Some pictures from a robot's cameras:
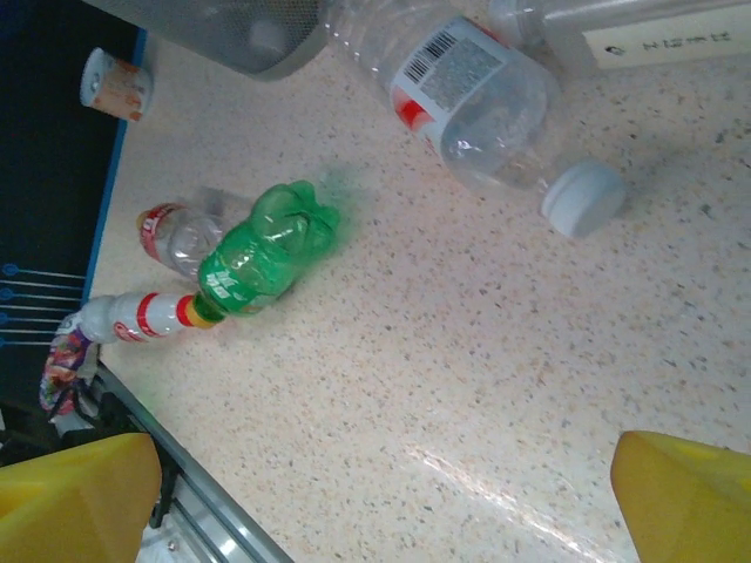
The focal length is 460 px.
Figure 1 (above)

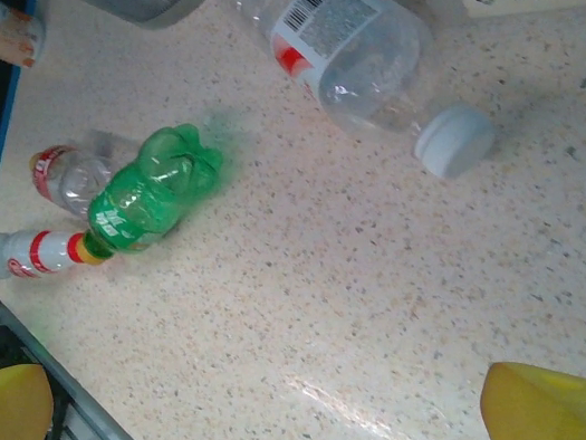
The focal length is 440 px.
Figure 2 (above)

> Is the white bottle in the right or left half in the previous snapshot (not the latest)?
Left
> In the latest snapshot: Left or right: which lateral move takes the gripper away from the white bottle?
Right
